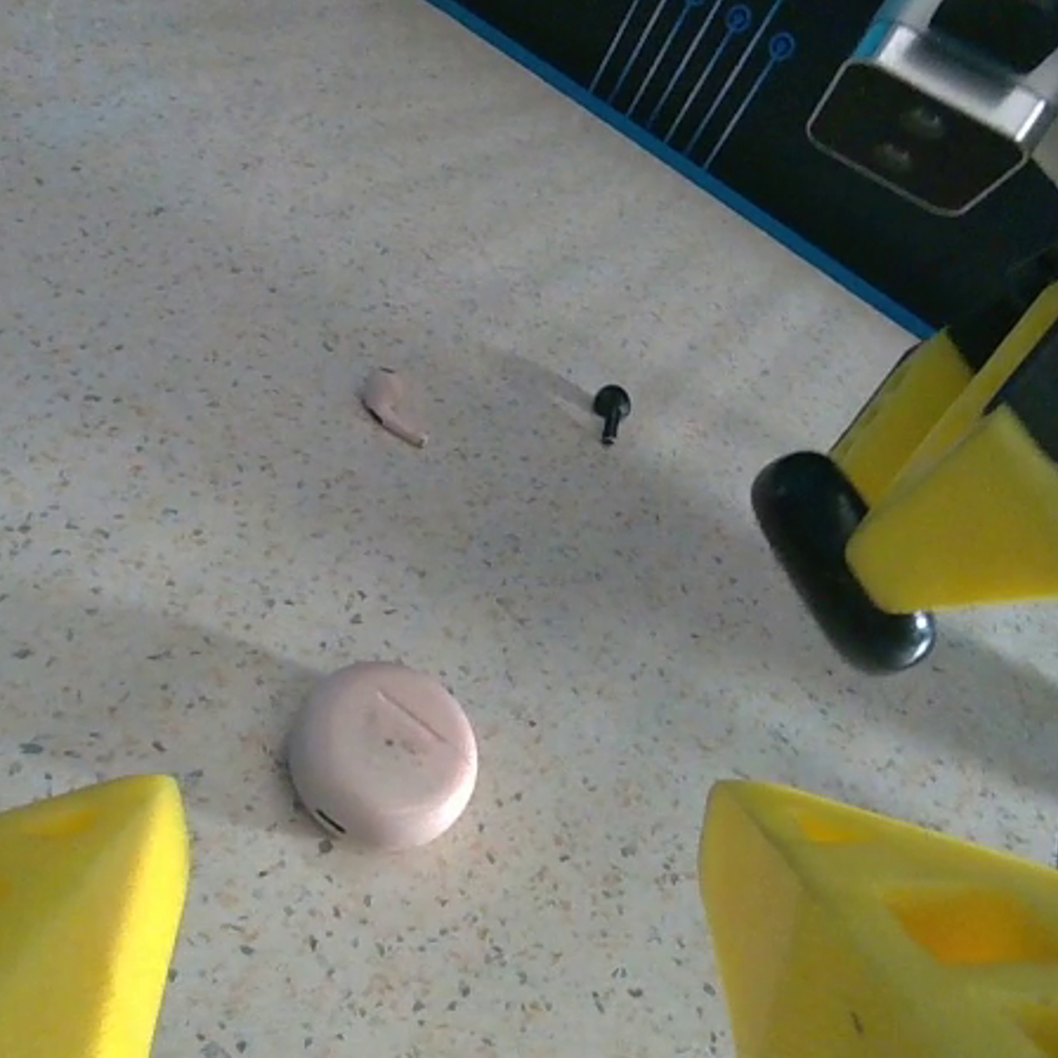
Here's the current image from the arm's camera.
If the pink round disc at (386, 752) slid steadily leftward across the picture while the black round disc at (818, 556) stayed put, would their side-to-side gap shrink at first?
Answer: No.
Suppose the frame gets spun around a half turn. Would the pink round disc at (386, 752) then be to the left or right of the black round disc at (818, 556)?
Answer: Right.
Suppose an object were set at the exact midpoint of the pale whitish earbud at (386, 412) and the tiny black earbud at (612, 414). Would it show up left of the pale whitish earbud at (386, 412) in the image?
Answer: No.
